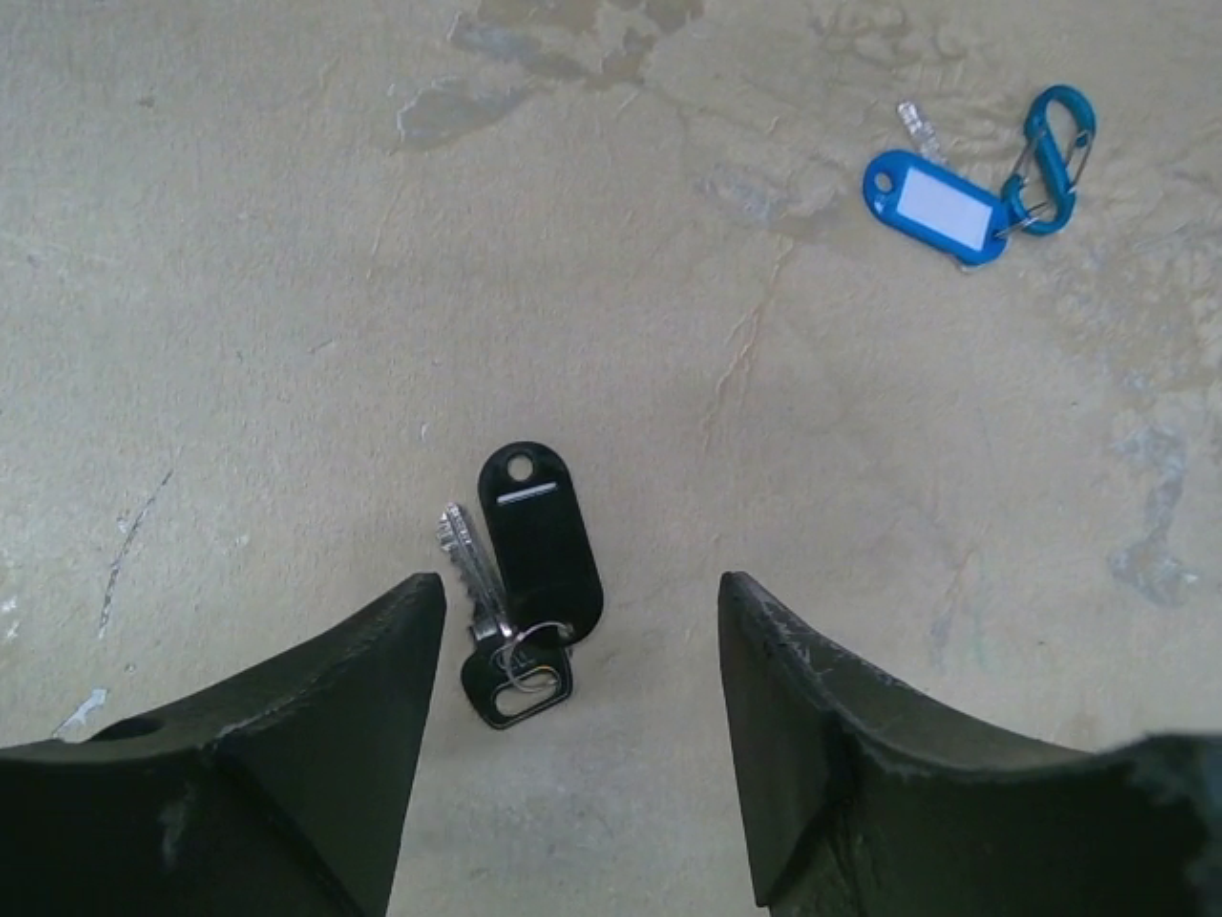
- Out of the black key tag seen at column 527, row 497 and the blue tag seen at column 913, row 195, which is closer in?
[a] the blue tag
[b] the black key tag
- [b] the black key tag
- Confirm or deny: the black key tag seen at column 527, row 497 is wider than 1 centimetre.
[a] No
[b] Yes
- [b] Yes
- What size is the black key tag seen at column 527, row 497 along its longest edge?
[a] 3 centimetres
[b] 5 centimetres
[c] 2 centimetres
- [b] 5 centimetres
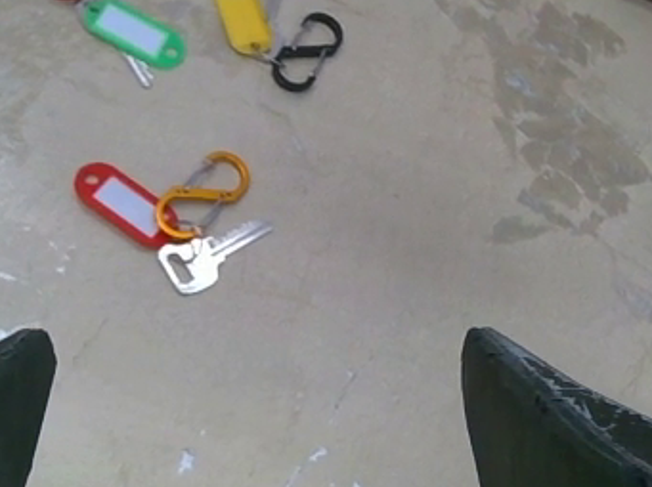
- Confirm or deny: the red-tagged key seen at column 106, row 191 is wider than 0.8 centimetres.
[a] Yes
[b] No
- [a] Yes
- What size is the red-tagged key seen at column 106, row 191 along its longest edge?
[a] 18 centimetres
[b] 39 centimetres
[c] 4 centimetres
[d] 9 centimetres
- [c] 4 centimetres
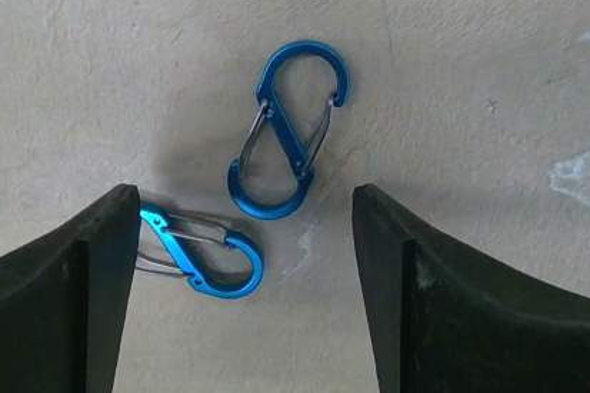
- Confirm or deny: the blue clip seen at column 302, row 152 is wider than 0.8 centimetres.
[a] Yes
[b] No
- [a] Yes
- What size is the blue clip seen at column 302, row 152 along its longest edge? In cm, please. Round it.
- 5 centimetres
